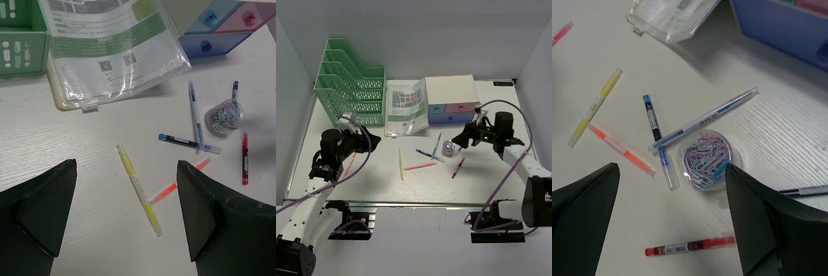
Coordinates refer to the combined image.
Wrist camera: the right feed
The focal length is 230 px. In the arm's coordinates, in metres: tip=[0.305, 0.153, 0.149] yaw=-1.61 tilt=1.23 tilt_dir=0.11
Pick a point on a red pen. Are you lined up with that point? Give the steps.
Red pen: pixel (690, 246)
Where the gripper would land if it went straight down: (712, 187)
Error right in the picture ≈ -0.037 m
Error up in the picture ≈ -0.060 m
Picture right, in the arm's axes = (cos(yaw), sin(yaw)) = (cos(-1.61), sin(-1.61)) = (-0.039, -0.999)
Picture up, in the arm's axes = (-sin(yaw), cos(yaw)) = (0.999, -0.039)
Move = error right × picture right + error up × picture up = -0.037 × (-0.039, -0.999) + (-0.060) × (0.999, -0.039) = (-0.058, 0.039) m
Goal = tip + move = (0.305, 0.153) + (-0.058, 0.039) = (0.247, 0.192) m
Distance to move = √((-0.058)² + 0.039²) = 0.070 m
Lined up (within 0.02 m)? 0.070 ≥ 0.02, so no
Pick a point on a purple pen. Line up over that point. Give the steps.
Purple pen: pixel (824, 189)
Where the gripper would land if it went straight down: (712, 187)
Error right in the picture ≈ 0.102 m
Error up in the picture ≈ -0.004 m
Picture right, in the arm's axes = (cos(yaw), sin(yaw)) = (cos(-1.61), sin(-1.61)) = (-0.039, -0.999)
Picture up, in the arm's axes = (-sin(yaw), cos(yaw)) = (0.999, -0.039)
Move = error right × picture right + error up × picture up = 0.102 × (-0.039, -0.999) + (-0.004) × (0.999, -0.039) = (-0.008, -0.102) m
Goal = tip + move = (0.305, 0.153) + (-0.008, -0.102) = (0.297, 0.051) m
Distance to move = √((-0.008)² + (-0.102)²) = 0.102 m
Lined up to begin with (within 0.02 m)? 0.102 ≥ 0.02, so no
